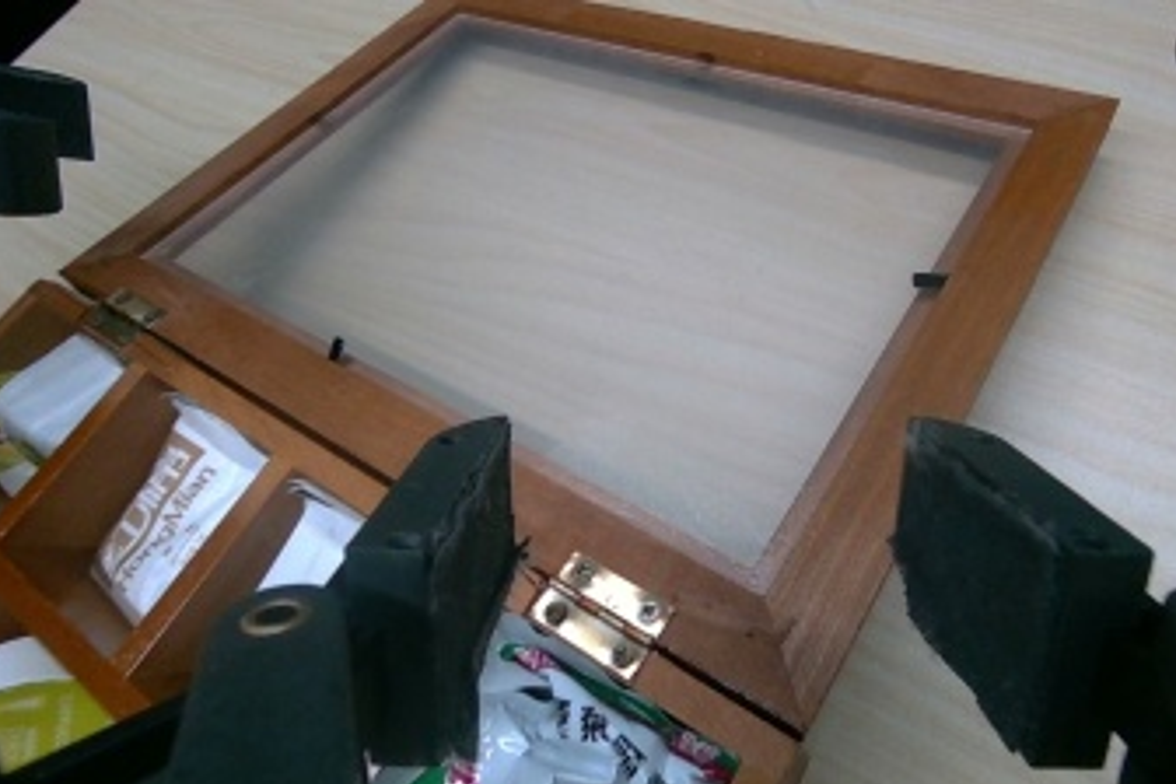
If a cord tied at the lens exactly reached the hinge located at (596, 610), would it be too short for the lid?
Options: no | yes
yes
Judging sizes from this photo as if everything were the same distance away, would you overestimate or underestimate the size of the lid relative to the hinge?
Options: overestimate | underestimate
underestimate
